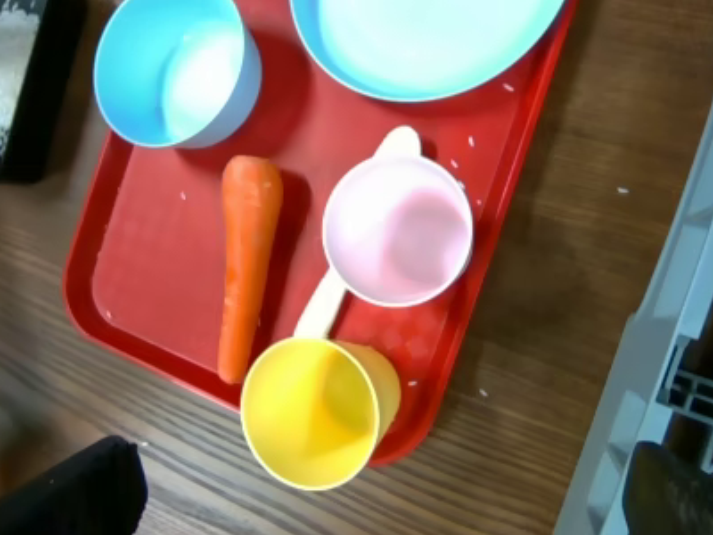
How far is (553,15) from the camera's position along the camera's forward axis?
0.33 meters

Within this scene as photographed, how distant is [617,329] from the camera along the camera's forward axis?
12.86 inches

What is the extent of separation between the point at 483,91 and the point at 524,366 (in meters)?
0.17

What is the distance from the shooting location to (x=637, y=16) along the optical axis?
1.091ft

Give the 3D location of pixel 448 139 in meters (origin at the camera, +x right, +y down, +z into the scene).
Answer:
(0.058, -0.081, 0.363)

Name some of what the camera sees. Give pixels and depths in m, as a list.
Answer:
- yellow cup (316, 409): 0.355 m

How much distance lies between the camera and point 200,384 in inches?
15.78

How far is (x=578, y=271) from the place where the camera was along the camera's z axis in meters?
0.34

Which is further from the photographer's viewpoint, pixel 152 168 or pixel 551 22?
pixel 152 168

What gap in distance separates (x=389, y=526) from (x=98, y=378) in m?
0.24

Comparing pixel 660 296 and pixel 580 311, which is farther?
pixel 580 311

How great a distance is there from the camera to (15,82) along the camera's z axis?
48.9 cm

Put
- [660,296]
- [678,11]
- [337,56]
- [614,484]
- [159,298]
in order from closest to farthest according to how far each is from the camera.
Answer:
[614,484]
[660,296]
[678,11]
[337,56]
[159,298]

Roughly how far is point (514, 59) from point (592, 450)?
224 mm

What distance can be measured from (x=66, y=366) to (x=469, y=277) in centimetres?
32.1

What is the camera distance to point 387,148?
0.36m

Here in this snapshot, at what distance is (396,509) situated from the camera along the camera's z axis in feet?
1.19

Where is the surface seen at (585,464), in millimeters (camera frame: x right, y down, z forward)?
(123, 106, 307)
